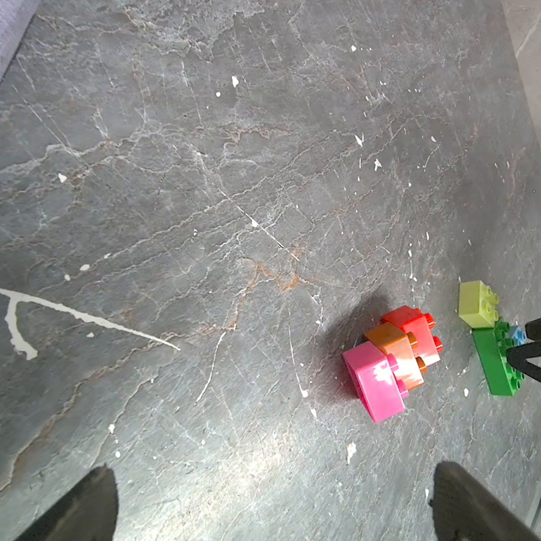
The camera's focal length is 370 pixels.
(1) Tell me which way, left or right, the TCP should go for the lego at column 492, row 341.
Solution: right
(2) What forward advance puts the fingertips level with the lego at column 492, row 341?
Solution: 0.220 m
